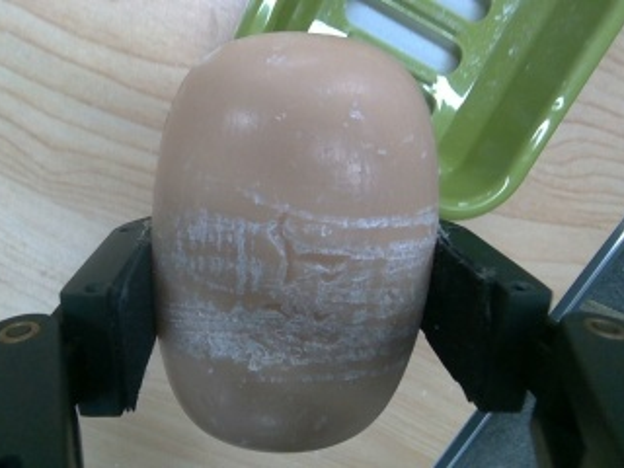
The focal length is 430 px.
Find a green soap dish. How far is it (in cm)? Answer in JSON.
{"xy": [500, 55], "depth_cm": 14.1}
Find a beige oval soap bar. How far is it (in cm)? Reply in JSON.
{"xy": [295, 217], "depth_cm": 6.7}
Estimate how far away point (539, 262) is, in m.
0.174
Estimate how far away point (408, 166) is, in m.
0.070
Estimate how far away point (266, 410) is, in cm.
7.8
